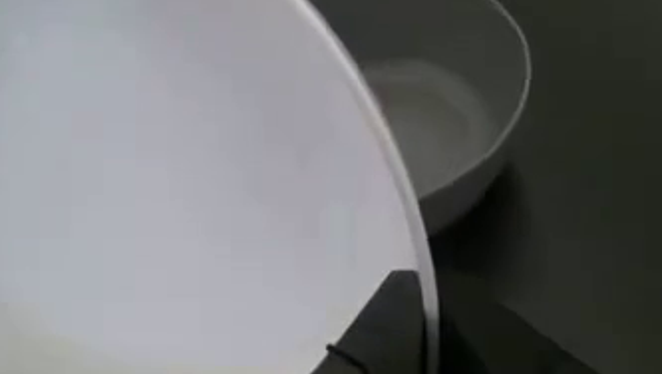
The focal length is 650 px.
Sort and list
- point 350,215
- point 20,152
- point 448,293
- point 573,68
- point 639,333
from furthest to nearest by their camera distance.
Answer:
point 573,68
point 639,333
point 20,152
point 350,215
point 448,293

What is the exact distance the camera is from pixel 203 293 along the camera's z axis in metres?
0.141

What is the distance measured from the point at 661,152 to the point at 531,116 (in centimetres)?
6.8

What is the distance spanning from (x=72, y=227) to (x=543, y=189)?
236mm

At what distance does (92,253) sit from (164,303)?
21mm

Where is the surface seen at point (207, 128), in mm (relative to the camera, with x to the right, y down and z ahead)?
(-25, -12, 133)

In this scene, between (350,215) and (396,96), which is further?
(396,96)

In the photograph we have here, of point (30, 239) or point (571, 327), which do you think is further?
point (571, 327)

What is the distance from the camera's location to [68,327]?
156 mm

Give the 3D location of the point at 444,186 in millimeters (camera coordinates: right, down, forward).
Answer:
(48, 0, 267)

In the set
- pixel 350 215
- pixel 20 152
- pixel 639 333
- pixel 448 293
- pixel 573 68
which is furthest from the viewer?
pixel 573 68

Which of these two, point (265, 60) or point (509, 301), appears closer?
point (265, 60)

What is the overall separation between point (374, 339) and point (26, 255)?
0.110m

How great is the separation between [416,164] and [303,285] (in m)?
0.215

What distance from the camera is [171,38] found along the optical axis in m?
0.126

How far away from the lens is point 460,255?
0.306 meters

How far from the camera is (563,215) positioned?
0.306 meters

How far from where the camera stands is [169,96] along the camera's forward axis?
13.3 centimetres

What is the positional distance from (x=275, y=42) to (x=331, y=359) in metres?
0.062

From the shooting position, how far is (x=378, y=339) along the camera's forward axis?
77 mm

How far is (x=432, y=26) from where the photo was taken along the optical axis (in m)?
0.358

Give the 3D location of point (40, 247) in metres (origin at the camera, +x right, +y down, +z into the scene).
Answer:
(-0.068, 0.014, 0.154)

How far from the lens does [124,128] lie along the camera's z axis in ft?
0.459
